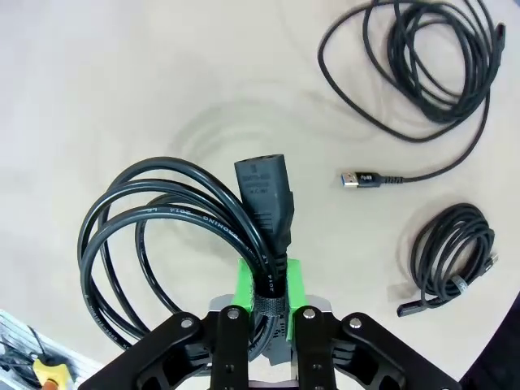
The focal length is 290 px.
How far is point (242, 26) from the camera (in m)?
0.208
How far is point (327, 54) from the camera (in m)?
0.216
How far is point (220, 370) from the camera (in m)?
0.077
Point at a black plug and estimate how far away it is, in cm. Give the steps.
Position in the image: (262, 194)
Edge pixels: (251, 215), (293, 205)
Size in pixels = sqrt((293 - 251)**2 + (215 - 205)**2) = 43 px
Physical size ~ 1.9 cm
Depth = focal length * physical size / size in pixels = 290 * 1.9 / 43 = 12.8 cm
